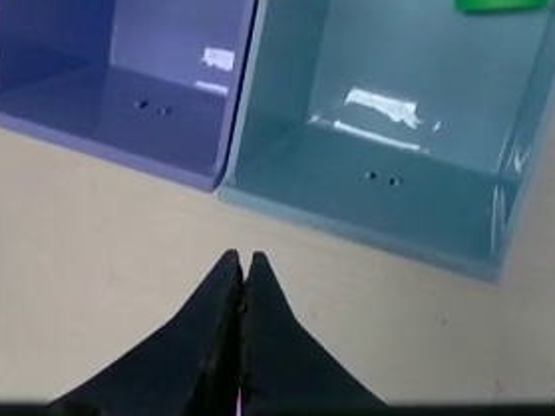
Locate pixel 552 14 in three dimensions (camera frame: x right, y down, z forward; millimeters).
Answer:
(82, -58, 230)

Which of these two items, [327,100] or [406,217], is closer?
[406,217]

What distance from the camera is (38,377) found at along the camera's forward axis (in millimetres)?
338

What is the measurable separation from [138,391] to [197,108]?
178 mm

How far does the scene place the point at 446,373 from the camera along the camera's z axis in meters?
0.281

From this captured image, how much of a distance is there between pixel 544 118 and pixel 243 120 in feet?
0.238

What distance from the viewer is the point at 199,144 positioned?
22.3cm

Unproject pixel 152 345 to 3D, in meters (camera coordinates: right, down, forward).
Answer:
(-0.016, 0.017, 0.099)

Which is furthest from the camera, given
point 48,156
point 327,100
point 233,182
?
point 48,156

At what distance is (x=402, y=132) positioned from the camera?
0.842 feet

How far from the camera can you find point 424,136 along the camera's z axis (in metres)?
0.255

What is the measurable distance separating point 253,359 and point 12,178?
24.1cm

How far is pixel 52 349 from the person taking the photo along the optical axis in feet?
1.087

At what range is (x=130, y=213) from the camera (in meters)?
0.299

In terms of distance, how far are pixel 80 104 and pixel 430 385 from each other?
0.518 feet

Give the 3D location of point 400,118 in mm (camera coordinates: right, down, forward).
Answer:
(40, -29, 255)

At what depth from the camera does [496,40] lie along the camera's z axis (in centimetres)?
23.8

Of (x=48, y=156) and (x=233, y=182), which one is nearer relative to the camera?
(x=233, y=182)

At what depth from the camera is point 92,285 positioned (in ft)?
1.033

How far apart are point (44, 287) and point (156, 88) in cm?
10.8

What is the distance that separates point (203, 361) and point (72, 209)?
22.6 cm

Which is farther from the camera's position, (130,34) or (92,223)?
(92,223)

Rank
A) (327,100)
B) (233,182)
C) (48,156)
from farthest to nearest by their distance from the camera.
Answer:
(48,156)
(327,100)
(233,182)
